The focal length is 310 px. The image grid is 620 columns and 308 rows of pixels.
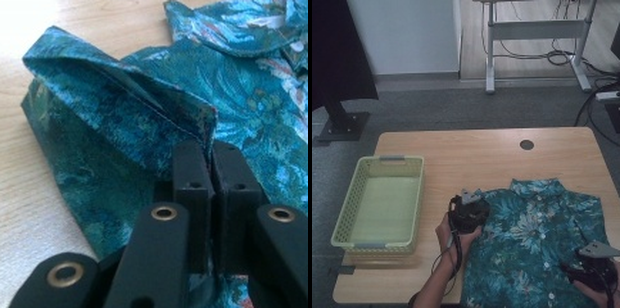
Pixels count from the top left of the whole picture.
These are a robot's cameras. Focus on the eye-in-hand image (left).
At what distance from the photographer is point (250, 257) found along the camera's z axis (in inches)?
3.06

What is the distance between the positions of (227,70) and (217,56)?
0.011 m

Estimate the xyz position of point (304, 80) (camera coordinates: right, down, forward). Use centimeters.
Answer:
(10.6, -5.2, 21.0)

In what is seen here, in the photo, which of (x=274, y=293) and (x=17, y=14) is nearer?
(x=274, y=293)

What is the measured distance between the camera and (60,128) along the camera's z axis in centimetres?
13.1

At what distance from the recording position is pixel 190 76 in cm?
18.6

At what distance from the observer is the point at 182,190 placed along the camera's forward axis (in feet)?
0.261

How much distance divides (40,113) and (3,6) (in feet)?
0.402

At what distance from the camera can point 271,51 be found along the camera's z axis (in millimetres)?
209

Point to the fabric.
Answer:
[159, 117]

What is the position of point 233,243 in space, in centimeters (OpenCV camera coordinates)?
(2.1, 2.3, 8.0)

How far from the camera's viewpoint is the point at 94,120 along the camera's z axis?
0.366ft

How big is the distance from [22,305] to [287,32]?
0.763 ft

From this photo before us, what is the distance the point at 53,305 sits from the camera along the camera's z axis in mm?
52

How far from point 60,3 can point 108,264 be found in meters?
0.216

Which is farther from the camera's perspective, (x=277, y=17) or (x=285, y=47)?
(x=277, y=17)

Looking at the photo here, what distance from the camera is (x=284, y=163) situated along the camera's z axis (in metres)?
0.170

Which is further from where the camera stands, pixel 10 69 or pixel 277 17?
pixel 277 17
